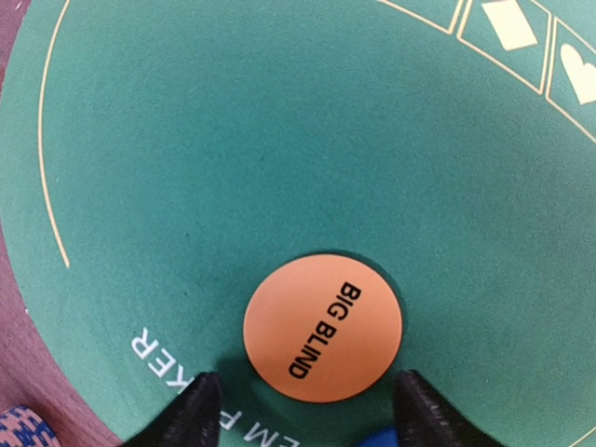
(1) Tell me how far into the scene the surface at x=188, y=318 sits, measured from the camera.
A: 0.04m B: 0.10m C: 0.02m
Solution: B: 0.10m
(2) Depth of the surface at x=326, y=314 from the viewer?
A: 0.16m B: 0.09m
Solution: B: 0.09m
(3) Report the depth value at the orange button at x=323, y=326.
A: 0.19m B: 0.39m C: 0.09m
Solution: C: 0.09m
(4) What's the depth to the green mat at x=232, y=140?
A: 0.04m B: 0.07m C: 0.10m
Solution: C: 0.10m
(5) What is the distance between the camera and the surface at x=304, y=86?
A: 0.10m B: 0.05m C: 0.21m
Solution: A: 0.10m
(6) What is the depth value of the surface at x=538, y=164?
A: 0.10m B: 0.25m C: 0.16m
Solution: A: 0.10m
